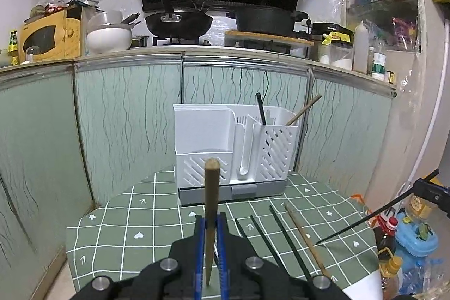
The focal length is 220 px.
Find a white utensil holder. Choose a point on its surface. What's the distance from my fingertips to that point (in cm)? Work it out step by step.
Where the fingertips would meet: pixel (208, 226), depth ≈ 13.1 cm
White utensil holder: pixel (233, 147), depth ≈ 40.2 cm
Ahead = object depth − fingertip depth = 40.2 − 13.1 = 27.1 cm
Right of the fingertips ≈ 4.7 cm
Down from the fingertips ≈ -7.6 cm
Distance = √(ahead² + right² + down²) = √(27.1² + 4.7² + (-7.6)²) = 28.5 cm
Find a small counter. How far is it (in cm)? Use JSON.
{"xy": [124, 239], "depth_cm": 32.7}
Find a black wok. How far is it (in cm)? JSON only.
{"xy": [178, 23], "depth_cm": 76.3}
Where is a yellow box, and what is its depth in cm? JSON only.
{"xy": [52, 36], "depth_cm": 72.1}
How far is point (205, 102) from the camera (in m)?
0.73
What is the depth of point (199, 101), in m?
0.73
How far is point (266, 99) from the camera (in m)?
0.71
